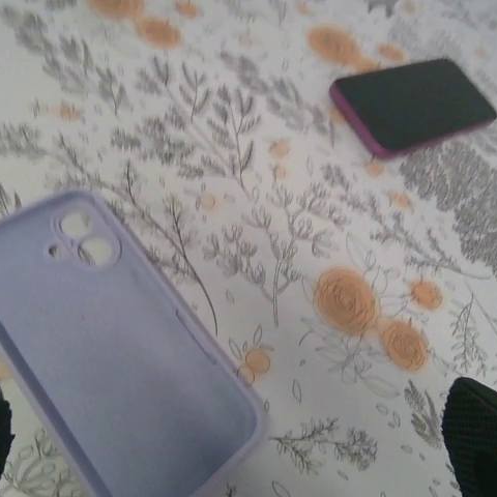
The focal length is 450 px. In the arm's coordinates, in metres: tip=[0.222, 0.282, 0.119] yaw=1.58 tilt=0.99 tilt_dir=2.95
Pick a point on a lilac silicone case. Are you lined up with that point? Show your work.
Lilac silicone case: at (145, 406)
Where the gripper would land if it went straight down: (159, 455)
Gap right in the picture ≈ -0.008 m
Gap up in the picture ≈ 0.019 m
Picture right, in the arm's axes = (cos(yaw), sin(yaw)) = (cos(1.58), sin(1.58)) = (-0.009, 1.000)
Picture up, in the arm's axes = (-sin(yaw), cos(yaw)) = (-1.000, -0.009)
Move = gap right × picture right + gap up × picture up = -0.008 × (-0.009, 1.000) + 0.019 × (-1.000, -0.009) = (-0.019, -0.008) m
Goal = tip + move = (0.222, 0.282) + (-0.019, -0.008) = (0.203, 0.274) m
Length of the move = √((-0.019)² + (-0.008)²) = 0.021 m
Lined up (within 0.02 m)? 0.021 ≥ 0.02, so no
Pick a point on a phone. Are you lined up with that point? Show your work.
Phone: at (411, 104)
Where the gripper would land if it went straight down: (159, 455)
Gap right in the picture ≈ 0.167 m
Gap up in the picture ≈ 0.243 m
Picture right, in the arm's axes = (cos(yaw), sin(yaw)) = (cos(1.58), sin(1.58)) = (-0.009, 1.000)
Picture up, in the arm's axes = (-sin(yaw), cos(yaw)) = (-1.000, -0.009)
Move = gap right × picture right + gap up × picture up = 0.167 × (-0.009, 1.000) + 0.243 × (-1.000, -0.009) = (-0.245, 0.165) m
Goal = tip + move = (0.222, 0.282) + (-0.245, 0.165) = (-0.023, 0.447) m
Length of the move = √((-0.245)² + 0.165²) = 0.295 m
Lined up (within 0.02 m)? 0.295 ≥ 0.02, so no
